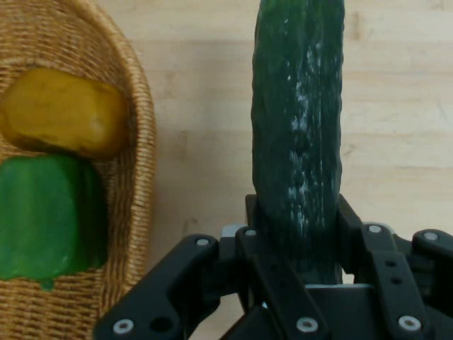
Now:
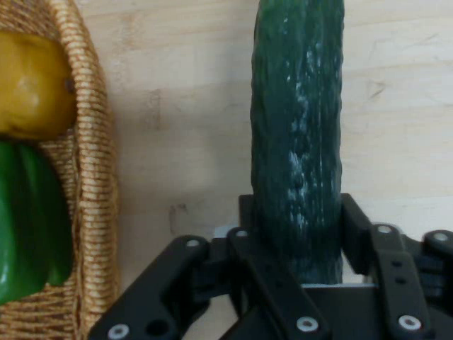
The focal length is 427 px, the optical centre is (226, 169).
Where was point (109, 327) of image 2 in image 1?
on the gripper
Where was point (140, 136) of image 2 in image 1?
[168, 163]
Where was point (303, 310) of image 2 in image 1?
on the gripper
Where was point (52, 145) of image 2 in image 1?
[100, 163]
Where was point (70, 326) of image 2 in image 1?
[96, 304]
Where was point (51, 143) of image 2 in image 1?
[99, 161]
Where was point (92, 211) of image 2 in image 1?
[140, 213]
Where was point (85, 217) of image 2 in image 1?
[134, 217]
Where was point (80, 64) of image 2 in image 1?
[143, 112]
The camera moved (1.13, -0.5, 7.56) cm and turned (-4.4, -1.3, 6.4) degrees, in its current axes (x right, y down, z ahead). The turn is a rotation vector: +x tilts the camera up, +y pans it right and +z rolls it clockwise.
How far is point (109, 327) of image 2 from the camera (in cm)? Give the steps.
In image 1: it moves with the camera, so can't triangulate
Depth by eye ≈ 10.0 cm
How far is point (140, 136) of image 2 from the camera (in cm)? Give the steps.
In image 1: (168, 163)
Lens distortion: small
Without the rotation = (168, 163) rotated by (4.4, 1.3, -6.4) degrees = (176, 136)
Parallax in x = 176 - 140 = 36 px
Pixels from centre = 176 - 226 = -50 px
Depth = (focal length · move right - pixels from centre · move ahead) / parallax = (427 · 1.13 - (-50) · 7.56) / 36 = (482.51 - (-378)) / 36 = 860.51 / 36 = 23.9 cm
